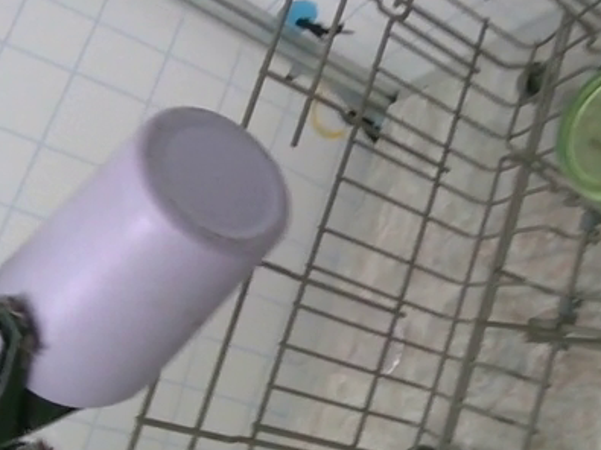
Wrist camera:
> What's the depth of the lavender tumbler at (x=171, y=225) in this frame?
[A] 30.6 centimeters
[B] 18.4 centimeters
B
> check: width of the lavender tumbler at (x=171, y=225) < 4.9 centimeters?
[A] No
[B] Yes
A
